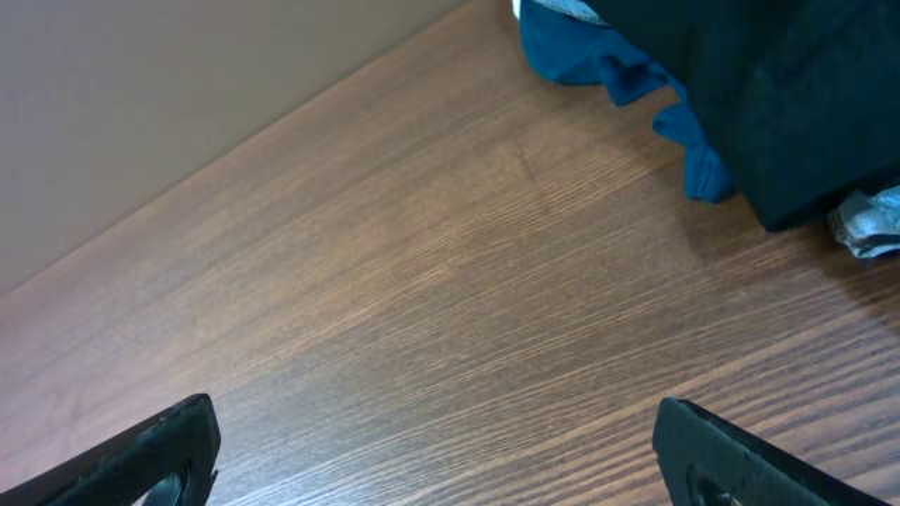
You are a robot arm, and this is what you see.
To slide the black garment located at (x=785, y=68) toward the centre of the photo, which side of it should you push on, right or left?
right
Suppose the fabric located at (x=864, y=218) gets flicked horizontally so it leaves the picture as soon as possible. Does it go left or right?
right
